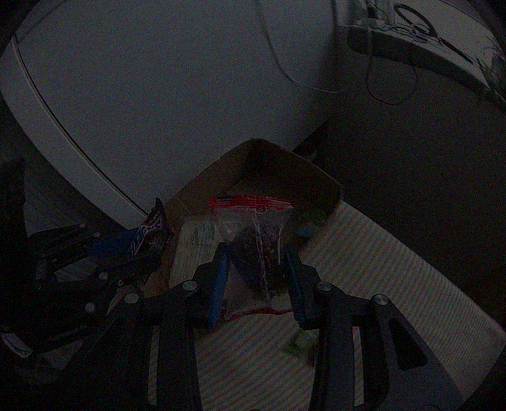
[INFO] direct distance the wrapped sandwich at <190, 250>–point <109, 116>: 20 centimeters
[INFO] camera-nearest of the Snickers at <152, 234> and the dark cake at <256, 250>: the dark cake
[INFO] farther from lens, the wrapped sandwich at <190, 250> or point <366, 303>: the wrapped sandwich at <190, 250>
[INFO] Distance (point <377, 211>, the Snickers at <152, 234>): 83 centimeters
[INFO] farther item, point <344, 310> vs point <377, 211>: point <377, 211>
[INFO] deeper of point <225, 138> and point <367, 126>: point <367, 126>
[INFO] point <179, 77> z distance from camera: 21 centimeters
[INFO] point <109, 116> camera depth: 18 centimeters
